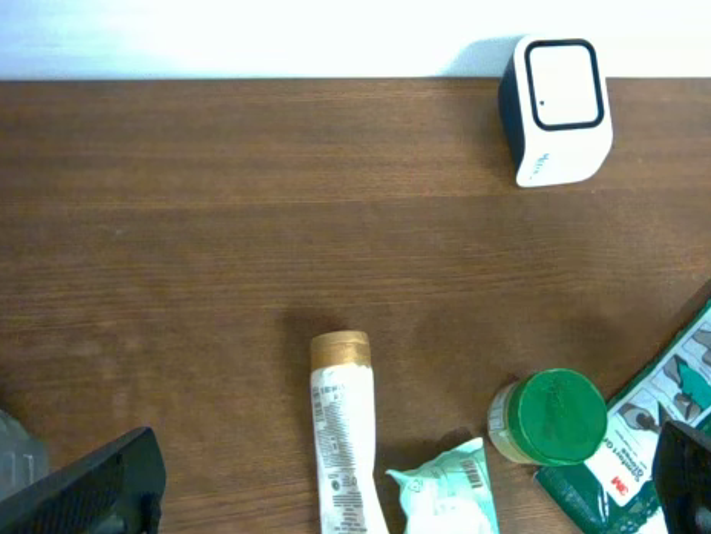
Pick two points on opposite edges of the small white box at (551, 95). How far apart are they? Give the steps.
Physical span ≈ 13.7 cm
Edge pixels: (543, 37), (565, 181)
Span in the image = √((565 - 543)² + (181 - 37)²) = 146 px
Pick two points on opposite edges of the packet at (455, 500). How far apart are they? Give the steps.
Physical span ≈ 6.5 cm
Edge pixels: (405, 510), (490, 494)
Span in the image = √((490 - 405)² + (510 - 494)²) = 86 px
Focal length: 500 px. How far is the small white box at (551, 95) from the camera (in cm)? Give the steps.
Depth = focal length × physical span / span in the image = 500 × 13.7 / 146 = 46.9 cm
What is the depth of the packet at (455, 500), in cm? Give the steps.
Depth = focal length × physical span / span in the image = 500 × 6.5 / 86 = 37.8 cm
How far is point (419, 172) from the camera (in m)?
0.502
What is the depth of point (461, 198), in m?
0.498
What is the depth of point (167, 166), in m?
0.469
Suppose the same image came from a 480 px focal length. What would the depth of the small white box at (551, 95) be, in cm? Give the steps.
Depth = focal length × physical span / span in the image = 480 × 13.7 / 146 = 45.0 cm
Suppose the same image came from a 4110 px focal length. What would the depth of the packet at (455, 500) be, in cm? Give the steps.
Depth = focal length × physical span / span in the image = 4110 × 6.5 / 86 = 310.6 cm
